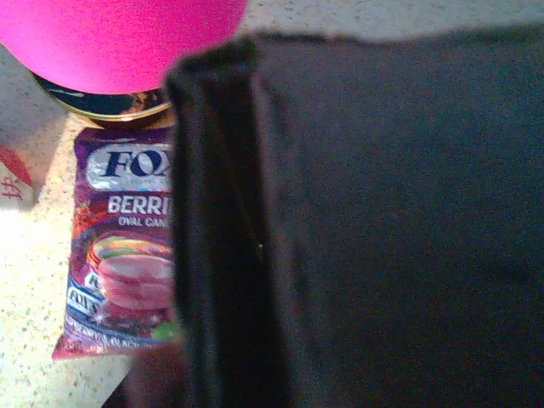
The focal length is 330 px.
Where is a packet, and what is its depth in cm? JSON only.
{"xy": [120, 293], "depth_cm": 19.1}
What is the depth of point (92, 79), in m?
0.10
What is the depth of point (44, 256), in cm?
23.5
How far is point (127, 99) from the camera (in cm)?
23.1
